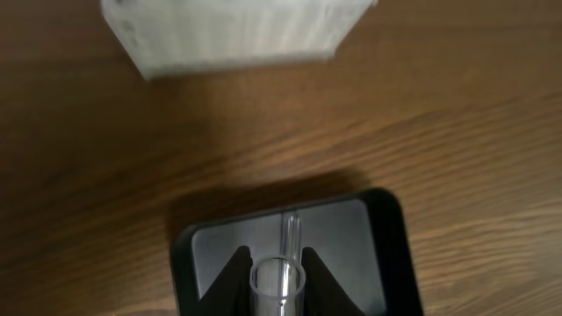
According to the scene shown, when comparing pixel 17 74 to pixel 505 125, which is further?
pixel 505 125

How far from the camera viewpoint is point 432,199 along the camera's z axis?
11.45 inches

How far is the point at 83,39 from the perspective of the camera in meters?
0.249

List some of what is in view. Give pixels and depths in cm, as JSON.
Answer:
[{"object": "rack", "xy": [237, 35], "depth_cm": 23.1}, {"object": "tray", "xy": [385, 254], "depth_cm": 25.2}]

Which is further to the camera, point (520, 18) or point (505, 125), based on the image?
point (520, 18)

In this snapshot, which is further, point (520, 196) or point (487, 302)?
point (520, 196)

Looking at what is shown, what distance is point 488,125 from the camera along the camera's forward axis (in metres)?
0.317

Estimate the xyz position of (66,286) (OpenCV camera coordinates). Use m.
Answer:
(-0.163, 0.100, 0.220)

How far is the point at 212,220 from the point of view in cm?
24.4

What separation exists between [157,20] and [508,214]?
387mm

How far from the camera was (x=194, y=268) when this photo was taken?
9.29 inches

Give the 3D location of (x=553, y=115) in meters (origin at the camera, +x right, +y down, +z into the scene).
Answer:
(0.333, -0.052, 0.337)

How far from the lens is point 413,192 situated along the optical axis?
287 mm

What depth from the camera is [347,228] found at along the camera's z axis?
26.5cm

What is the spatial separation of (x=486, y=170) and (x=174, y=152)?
1.065 feet

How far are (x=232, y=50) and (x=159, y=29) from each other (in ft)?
0.206

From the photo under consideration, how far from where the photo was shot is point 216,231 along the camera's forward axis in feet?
0.801

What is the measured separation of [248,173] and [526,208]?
0.309 meters
